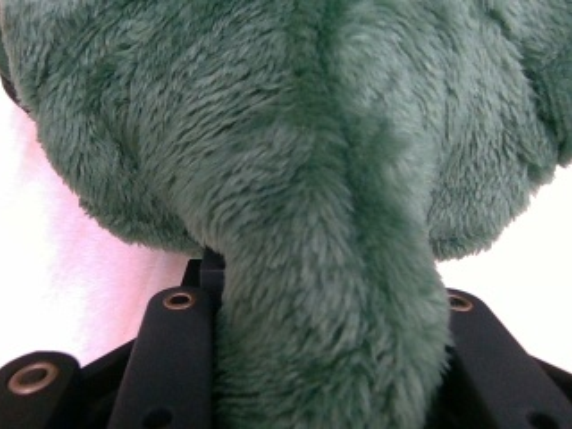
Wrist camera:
Is the separation between the surface at [256, 265] and the camera under 14 cm? Answer yes or no.
Yes
From where the camera stands, is the surface at [320, 72] or the surface at [0, 251] closer? Tell me briefly.
Closer: the surface at [320, 72]
How far apart are the surface at [342, 95] and the surface at [251, 213] in real space, point to point? Tell me briefly.
Just about 2.7 cm.
For this image, determine the depth of the surface at [304, 47]. Answer in a sentence.
The camera is 7.1 cm from the surface at [304, 47].
Estimate the distance from the camera to the surface at [251, 213]. Tell me briefly.
Close to 6.9 cm.
what depth is the surface at [342, 95] at
Tell me briefly.
Somewhere near 7.1 cm.
Please tell me the depth of the surface at [168, 353] as seen from the camera. Tell me briefly.
Around 6.3 cm.
Tell me how far it is between the surface at [320, 72] and the surface at [0, 251]. Tell me briefly.
Just about 13.0 cm.
